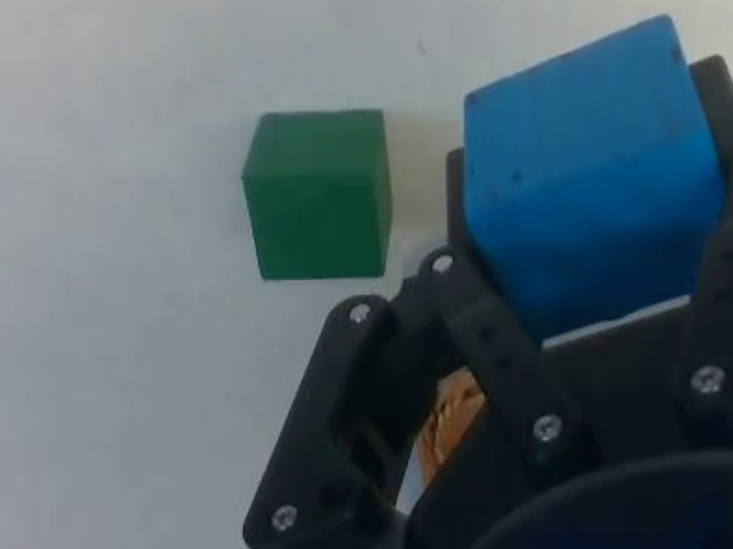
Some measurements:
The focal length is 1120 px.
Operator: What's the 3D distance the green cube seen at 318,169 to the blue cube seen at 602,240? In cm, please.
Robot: 25.0 cm
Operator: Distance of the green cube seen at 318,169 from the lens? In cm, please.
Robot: 41.9 cm
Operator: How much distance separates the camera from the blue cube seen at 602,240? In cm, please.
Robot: 18.4 cm
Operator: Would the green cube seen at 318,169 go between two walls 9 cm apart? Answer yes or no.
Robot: Yes
